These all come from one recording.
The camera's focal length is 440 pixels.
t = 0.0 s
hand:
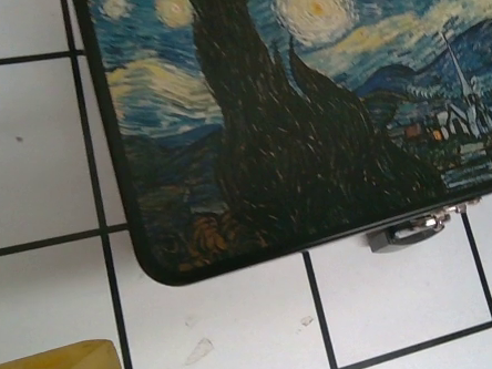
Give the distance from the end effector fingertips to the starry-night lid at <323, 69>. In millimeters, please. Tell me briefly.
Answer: approx 115 millimeters
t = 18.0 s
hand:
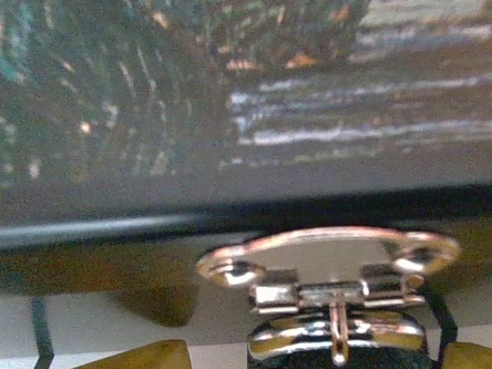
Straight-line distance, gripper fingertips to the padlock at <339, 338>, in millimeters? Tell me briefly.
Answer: Around 19 millimeters, I'd say.
